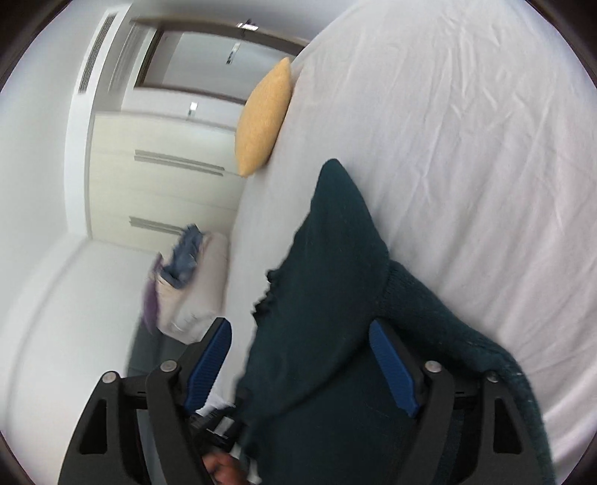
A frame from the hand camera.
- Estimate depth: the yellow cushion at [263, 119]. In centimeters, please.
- ~63.0 cm.
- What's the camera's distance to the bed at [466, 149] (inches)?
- ~3.7 in.
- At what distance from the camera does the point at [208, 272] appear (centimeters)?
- ~132.0 cm.
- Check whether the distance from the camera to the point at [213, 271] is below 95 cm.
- No.
